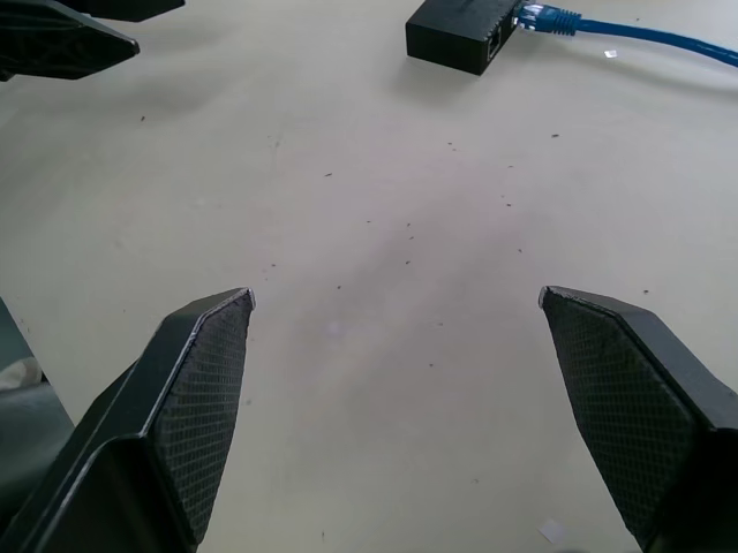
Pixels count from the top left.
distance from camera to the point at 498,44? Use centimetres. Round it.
About 21 centimetres
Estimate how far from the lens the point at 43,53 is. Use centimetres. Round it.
About 18 centimetres
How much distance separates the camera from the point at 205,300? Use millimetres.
About 93 millimetres
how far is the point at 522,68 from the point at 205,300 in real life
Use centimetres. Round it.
About 18 centimetres
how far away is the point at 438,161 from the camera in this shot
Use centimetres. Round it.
About 19 centimetres
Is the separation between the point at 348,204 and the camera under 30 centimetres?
Yes
